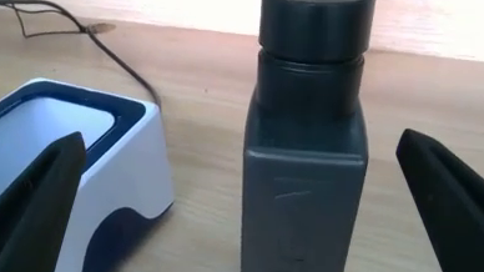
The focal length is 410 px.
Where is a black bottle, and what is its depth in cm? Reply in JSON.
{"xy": [306, 142], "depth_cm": 11.1}
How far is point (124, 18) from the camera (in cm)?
56.6
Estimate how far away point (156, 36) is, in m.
0.511
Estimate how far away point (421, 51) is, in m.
0.419
